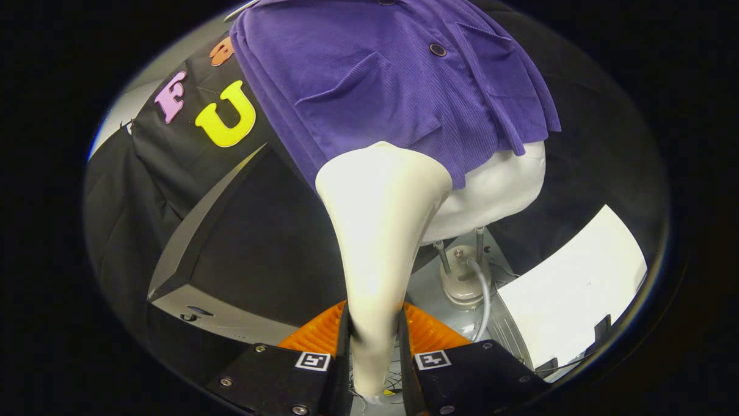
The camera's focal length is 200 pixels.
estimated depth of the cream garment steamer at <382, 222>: 0.123 m
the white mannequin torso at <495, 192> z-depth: 0.278 m
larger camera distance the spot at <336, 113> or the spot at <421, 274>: The spot at <421, 274>
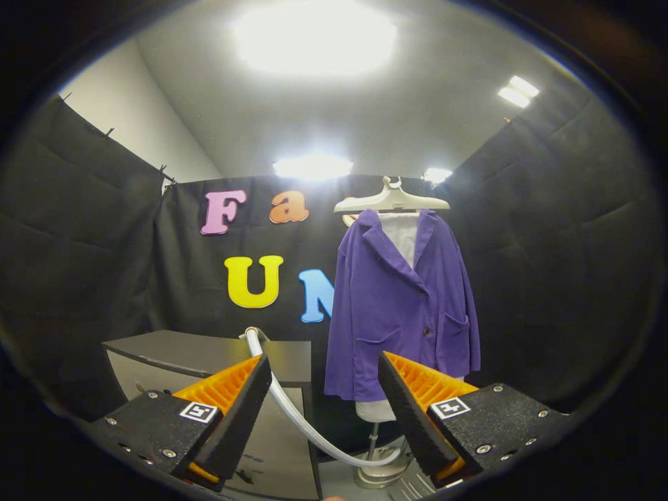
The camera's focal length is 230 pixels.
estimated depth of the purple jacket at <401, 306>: 0.559 m
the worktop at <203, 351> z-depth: 0.458 m
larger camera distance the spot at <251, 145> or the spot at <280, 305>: The spot at <251, 145>
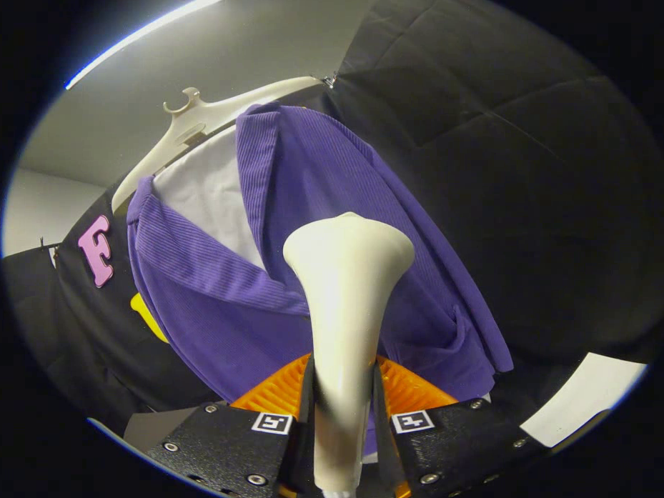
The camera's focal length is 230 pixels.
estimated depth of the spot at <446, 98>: 0.497 m
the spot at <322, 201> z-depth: 0.210 m
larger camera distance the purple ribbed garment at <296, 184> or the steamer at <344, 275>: The purple ribbed garment
